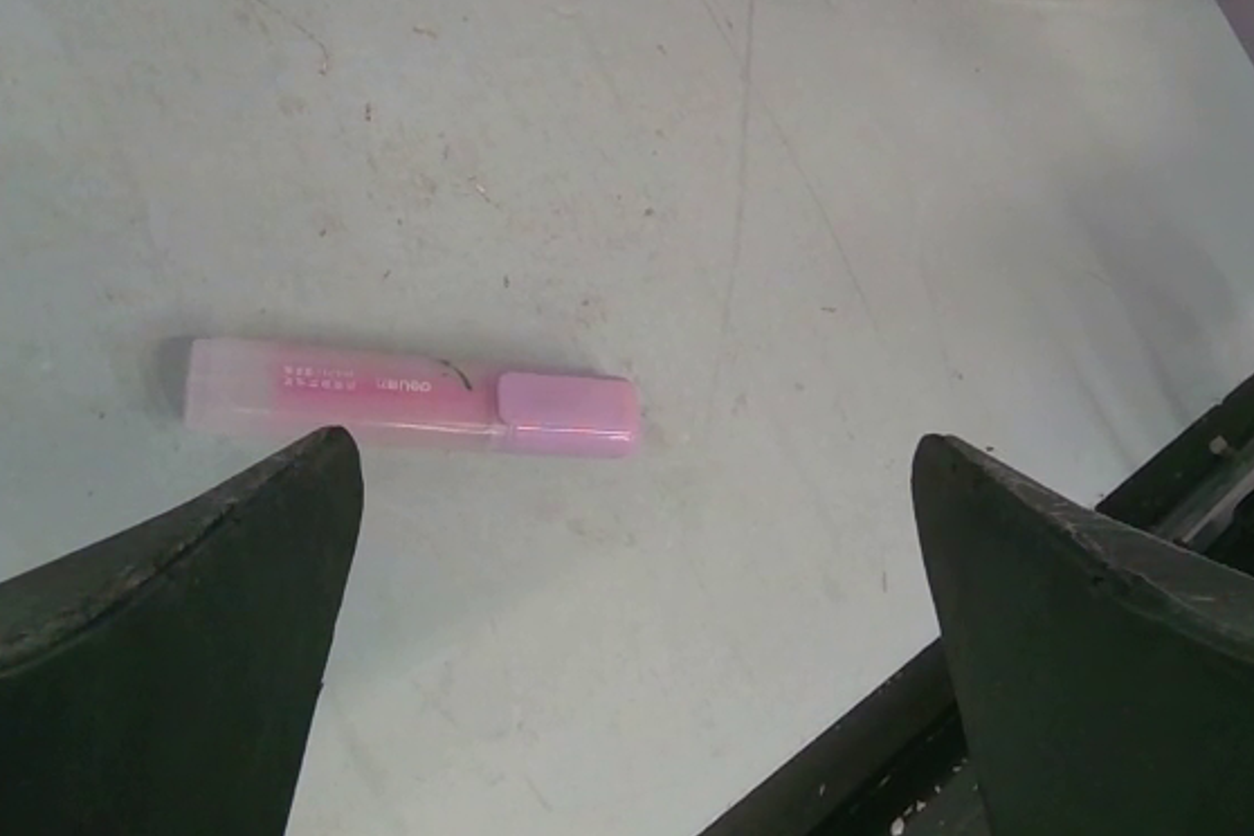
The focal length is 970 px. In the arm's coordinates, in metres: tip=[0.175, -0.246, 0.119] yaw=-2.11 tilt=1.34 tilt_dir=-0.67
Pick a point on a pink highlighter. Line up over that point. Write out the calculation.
Pink highlighter: pixel (268, 387)
Going straight down, the gripper lands at: (404, 581)
Error right in the image: about -0.040 m
Error up in the image: about 0.039 m
Image right, in the arm's axes = (cos(yaw), sin(yaw)) = (cos(-2.11), sin(-2.11)) = (-0.513, -0.858)
Image up, in the arm's axes = (-sin(yaw), cos(yaw)) = (0.858, -0.513)
Move = error right * image right + error up * image up = -0.040 * (-0.513, -0.858) + 0.039 * (0.858, -0.513) = (0.054, 0.014) m
New position = tip + move = (0.175, -0.246) + (0.054, 0.014) = (0.229, -0.232) m
Length of the move = sqrt(0.054^2 + 0.014^2) = 0.056 m
Lined up to begin with (within 0.02 m)? 0.056 >= 0.02, so no
